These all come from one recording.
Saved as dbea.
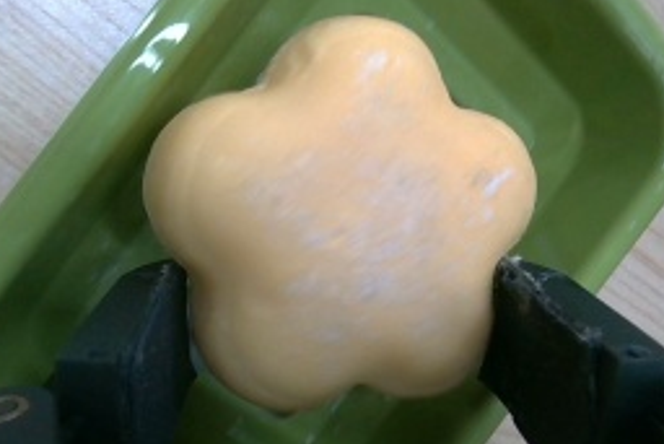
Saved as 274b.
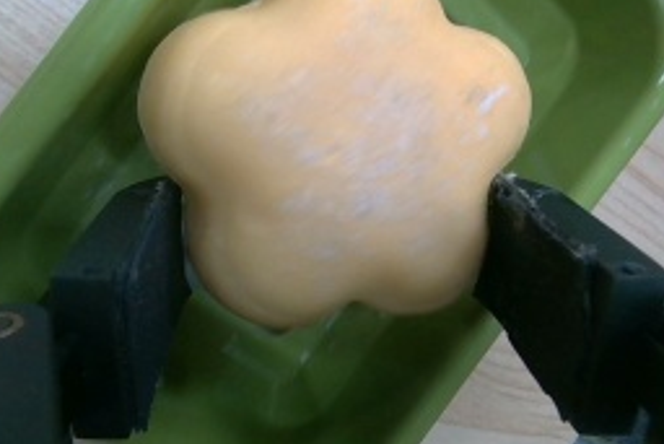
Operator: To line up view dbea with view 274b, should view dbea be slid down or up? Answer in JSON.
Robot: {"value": "up"}
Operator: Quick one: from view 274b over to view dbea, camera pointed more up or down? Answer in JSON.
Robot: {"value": "up"}
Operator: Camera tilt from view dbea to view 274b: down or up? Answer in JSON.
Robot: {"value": "down"}
